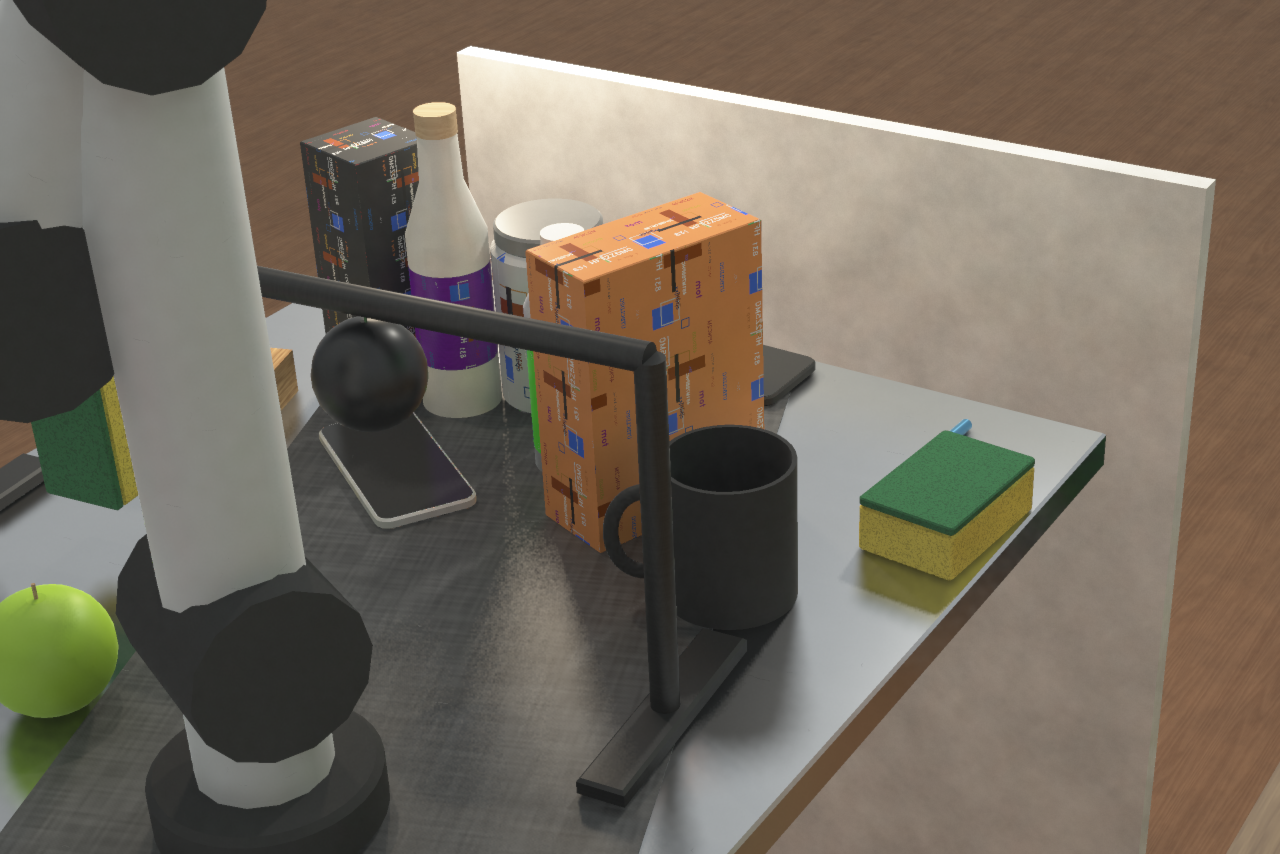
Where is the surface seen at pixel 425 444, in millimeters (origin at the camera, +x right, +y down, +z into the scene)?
(-155, 13, 1440)

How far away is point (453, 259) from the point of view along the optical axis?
142.8 centimetres

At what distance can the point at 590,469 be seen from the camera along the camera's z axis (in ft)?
4.236

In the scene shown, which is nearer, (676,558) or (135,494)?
(676,558)

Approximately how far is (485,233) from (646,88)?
0.325m

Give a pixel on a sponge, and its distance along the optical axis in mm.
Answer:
(946, 504), 1279 mm

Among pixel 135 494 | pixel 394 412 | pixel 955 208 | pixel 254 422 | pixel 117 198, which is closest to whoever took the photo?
pixel 117 198

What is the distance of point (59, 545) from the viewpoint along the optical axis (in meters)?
1.359

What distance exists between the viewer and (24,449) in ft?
10.431

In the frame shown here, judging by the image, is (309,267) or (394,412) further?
(309,267)

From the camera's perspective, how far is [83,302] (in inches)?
36.25

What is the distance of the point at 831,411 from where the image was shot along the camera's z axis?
147.7 centimetres

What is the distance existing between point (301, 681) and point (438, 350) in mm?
493

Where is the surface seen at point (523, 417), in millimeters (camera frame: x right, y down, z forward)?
(-87, -7, 1486)

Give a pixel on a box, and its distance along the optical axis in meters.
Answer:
(667,300), 1.270 meters

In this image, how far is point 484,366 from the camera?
1479 millimetres

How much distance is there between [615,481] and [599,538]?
0.041 m

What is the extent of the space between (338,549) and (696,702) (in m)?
0.306

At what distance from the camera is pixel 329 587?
3.335 ft
